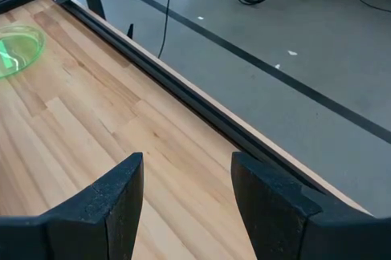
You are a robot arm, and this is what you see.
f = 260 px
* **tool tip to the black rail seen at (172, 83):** 0.31 m
